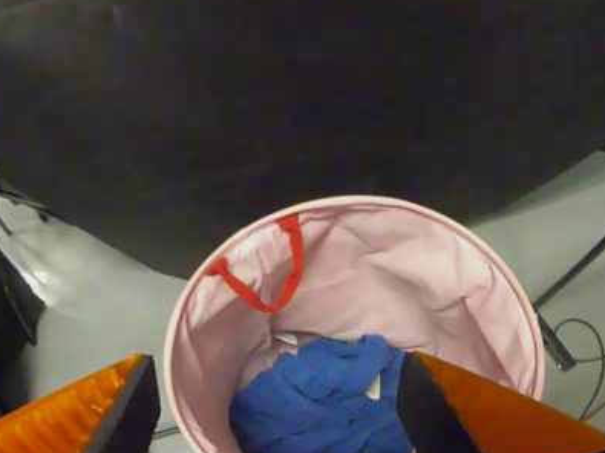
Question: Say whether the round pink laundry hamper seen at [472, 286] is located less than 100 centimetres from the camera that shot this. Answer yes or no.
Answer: Yes.

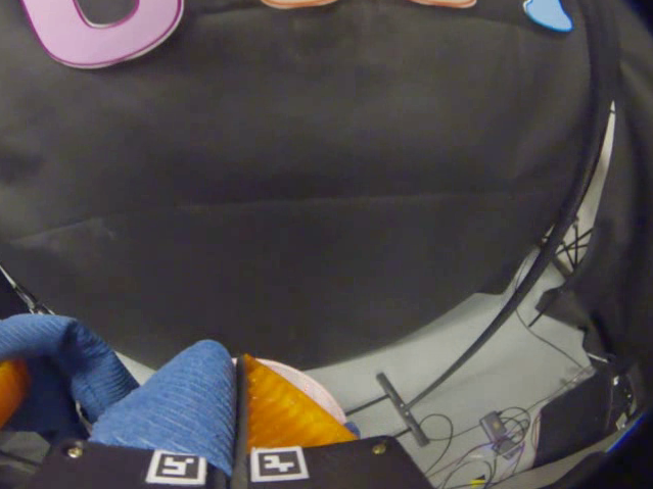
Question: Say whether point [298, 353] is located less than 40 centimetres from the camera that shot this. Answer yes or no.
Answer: No.

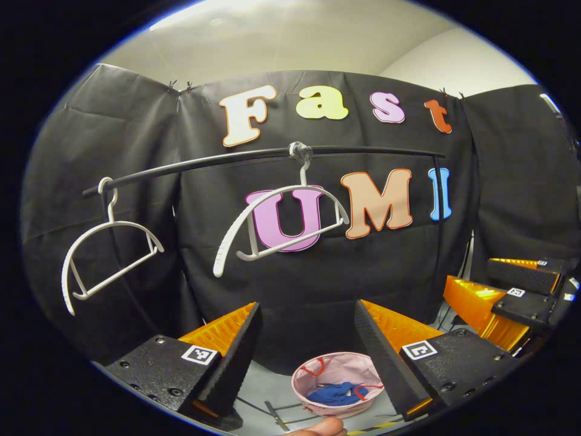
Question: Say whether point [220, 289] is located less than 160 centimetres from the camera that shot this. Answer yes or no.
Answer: Yes.

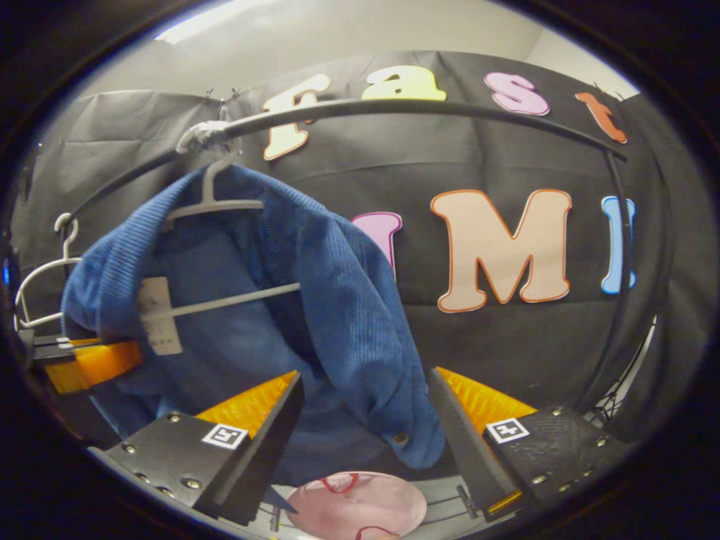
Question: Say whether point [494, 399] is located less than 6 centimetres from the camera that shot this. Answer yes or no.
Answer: No.

